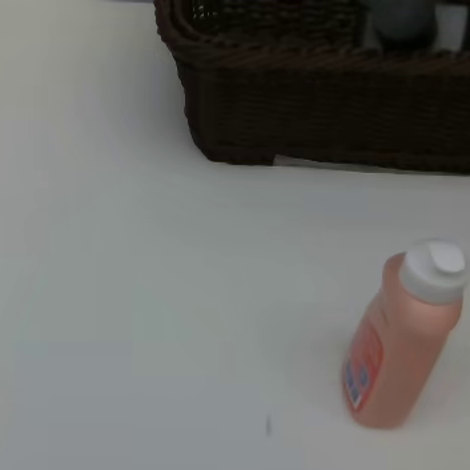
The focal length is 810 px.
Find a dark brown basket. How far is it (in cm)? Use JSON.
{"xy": [280, 79], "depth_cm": 46.1}
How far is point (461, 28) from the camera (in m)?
0.461
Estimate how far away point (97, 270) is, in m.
0.476
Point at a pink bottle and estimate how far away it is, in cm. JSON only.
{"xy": [409, 320], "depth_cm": 34.2}
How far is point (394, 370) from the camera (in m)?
0.367
